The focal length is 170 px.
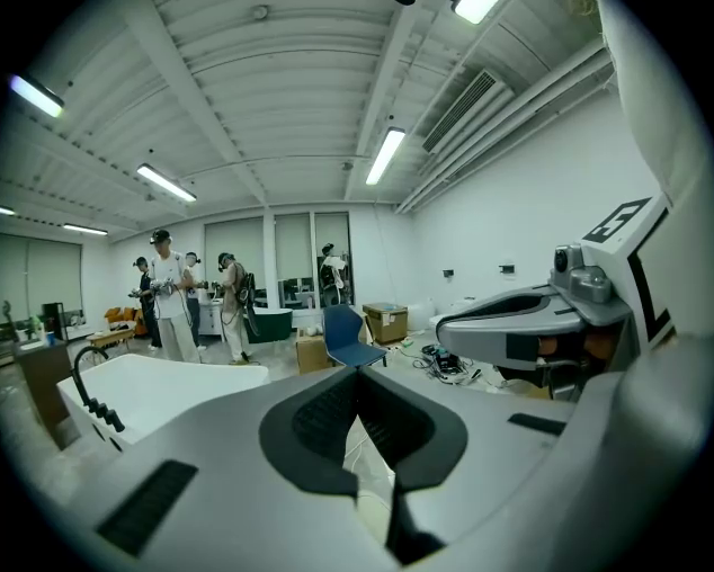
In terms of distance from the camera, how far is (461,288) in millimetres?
2623

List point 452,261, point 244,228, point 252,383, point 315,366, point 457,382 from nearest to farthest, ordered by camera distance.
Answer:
point 252,383 < point 457,382 < point 315,366 < point 452,261 < point 244,228

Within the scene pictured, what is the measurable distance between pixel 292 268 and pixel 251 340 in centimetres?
167.1

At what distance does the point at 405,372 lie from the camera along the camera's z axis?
1.772 m

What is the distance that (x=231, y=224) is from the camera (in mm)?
3201

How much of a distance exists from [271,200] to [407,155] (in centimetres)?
269.3

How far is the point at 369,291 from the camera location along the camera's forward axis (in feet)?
12.300

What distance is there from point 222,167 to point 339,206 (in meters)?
2.424

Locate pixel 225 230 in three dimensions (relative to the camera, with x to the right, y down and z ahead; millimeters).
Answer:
(-2942, -1248, 3181)

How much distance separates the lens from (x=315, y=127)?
1583 millimetres

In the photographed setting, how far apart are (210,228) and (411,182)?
4.533m

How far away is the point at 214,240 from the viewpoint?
3136 millimetres

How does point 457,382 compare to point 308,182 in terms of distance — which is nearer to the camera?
point 457,382

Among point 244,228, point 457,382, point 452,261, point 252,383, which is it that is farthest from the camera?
point 244,228

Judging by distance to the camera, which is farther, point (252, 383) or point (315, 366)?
point (315, 366)

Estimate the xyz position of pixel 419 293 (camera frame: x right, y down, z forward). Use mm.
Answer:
(1482, 176, 3928)

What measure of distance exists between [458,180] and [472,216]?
25.40 inches

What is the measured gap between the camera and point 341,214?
3.698 m

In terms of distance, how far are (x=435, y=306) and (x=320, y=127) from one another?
356.2cm

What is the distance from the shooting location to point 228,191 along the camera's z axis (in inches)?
100.72

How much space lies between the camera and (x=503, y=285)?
1.829 metres

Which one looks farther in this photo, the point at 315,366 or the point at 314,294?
the point at 314,294

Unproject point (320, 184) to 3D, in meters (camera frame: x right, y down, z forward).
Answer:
(-0.694, -1.944, 2.933)
